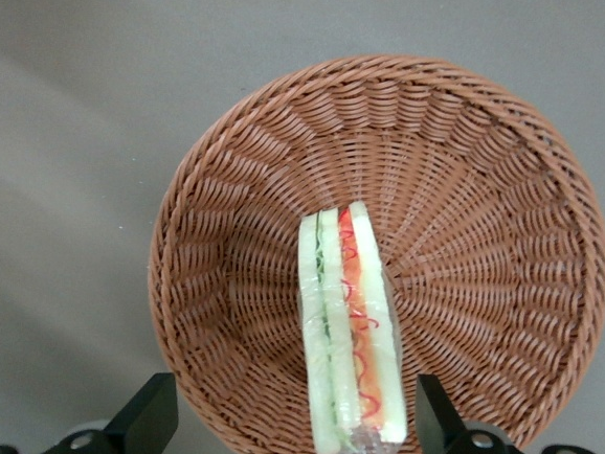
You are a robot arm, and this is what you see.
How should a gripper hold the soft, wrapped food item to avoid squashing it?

Gently, with light pressure

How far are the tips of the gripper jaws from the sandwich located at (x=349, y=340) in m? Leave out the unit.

0.060

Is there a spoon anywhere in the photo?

No, there is no spoon in the photo.

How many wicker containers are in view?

There is one wicker container.

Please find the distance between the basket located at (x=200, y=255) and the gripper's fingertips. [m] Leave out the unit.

0.148

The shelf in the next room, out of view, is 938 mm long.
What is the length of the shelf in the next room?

938 mm

